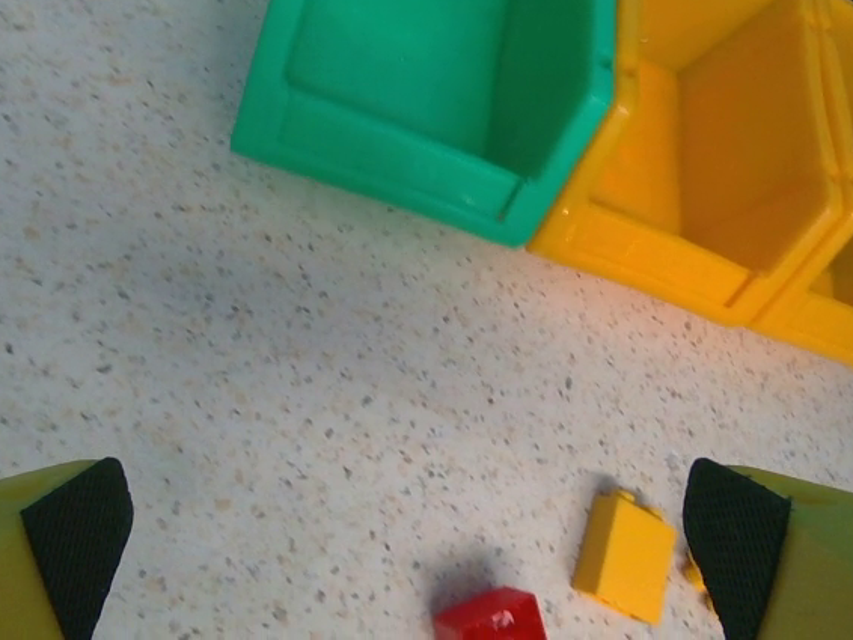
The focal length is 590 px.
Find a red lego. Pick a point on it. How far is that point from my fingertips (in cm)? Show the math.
Where the fingertips would meet: pixel (407, 493), depth ≈ 9.3 cm
Red lego: pixel (505, 613), depth ≈ 19.6 cm
Forward = object depth - fingertip depth = 19.6 - 9.3 = 10.3 cm
Right of the fingertips ≈ 3.4 cm
Down from the fingertips ≈ 7.9 cm
Distance = sqrt(forward^2 + right^2 + down^2) = sqrt(10.3^2 + 3.4^2 + 7.9^2) = 13.4 cm
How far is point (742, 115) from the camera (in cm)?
29.8
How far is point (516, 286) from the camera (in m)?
0.266
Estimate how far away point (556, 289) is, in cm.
27.4
